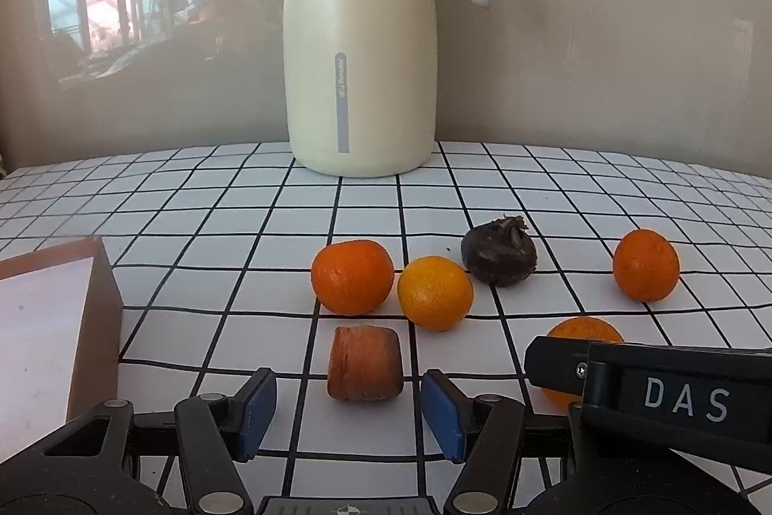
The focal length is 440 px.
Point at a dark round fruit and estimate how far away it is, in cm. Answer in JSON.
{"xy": [498, 250], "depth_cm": 22.4}
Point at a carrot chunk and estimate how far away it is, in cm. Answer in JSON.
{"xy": [365, 363], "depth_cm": 15.0}
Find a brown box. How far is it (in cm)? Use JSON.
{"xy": [97, 314], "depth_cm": 16.9}
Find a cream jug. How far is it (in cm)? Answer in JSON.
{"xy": [362, 30], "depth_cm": 28.9}
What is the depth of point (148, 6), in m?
0.396
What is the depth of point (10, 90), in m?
0.448
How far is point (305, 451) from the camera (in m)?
0.154
